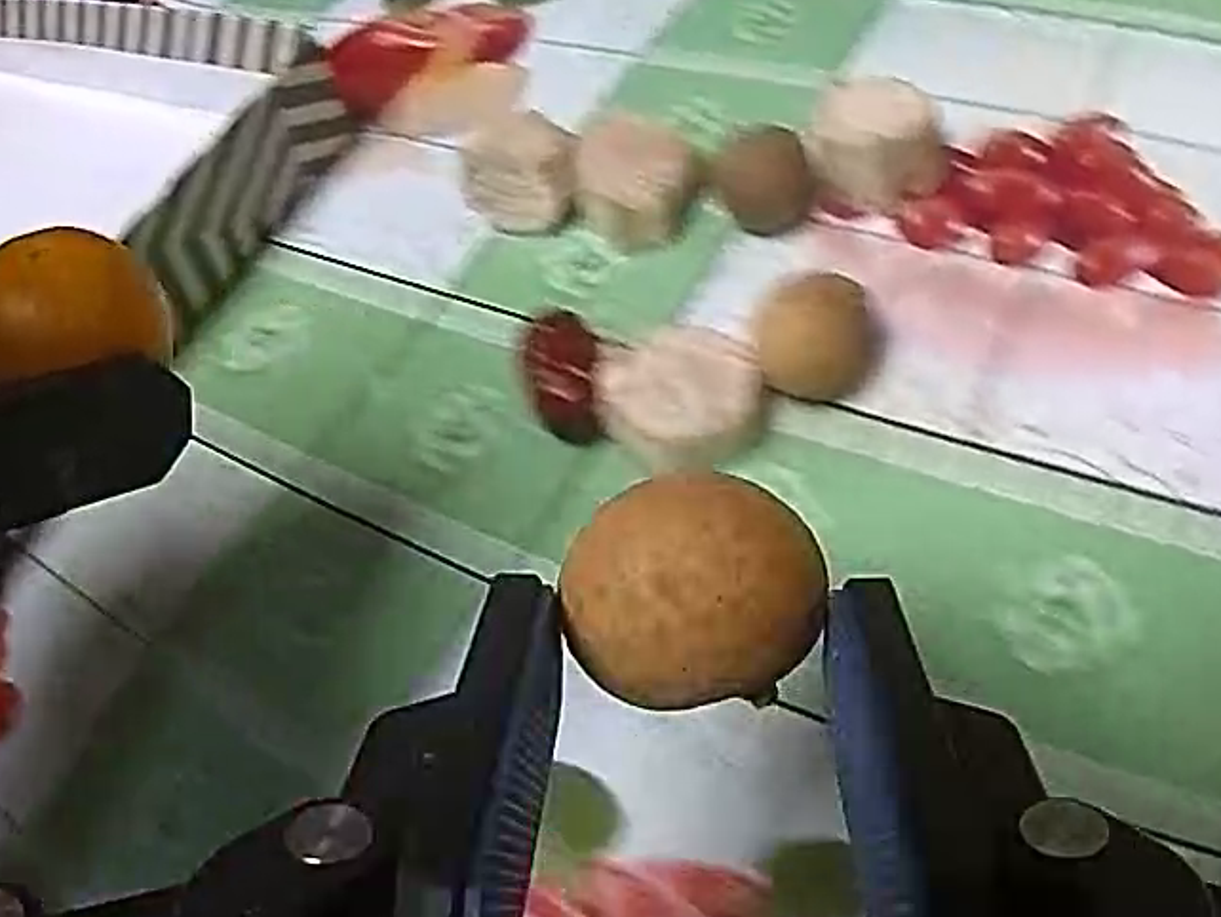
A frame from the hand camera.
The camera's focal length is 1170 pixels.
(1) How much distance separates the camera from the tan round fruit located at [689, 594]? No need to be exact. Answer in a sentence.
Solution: From where the picture was taken, the tan round fruit located at [689, 594] is about 113 millimetres away.
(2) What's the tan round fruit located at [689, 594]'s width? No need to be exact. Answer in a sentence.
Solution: A grasp on the tan round fruit located at [689, 594] requires a jaw opening of about 28 millimetres.
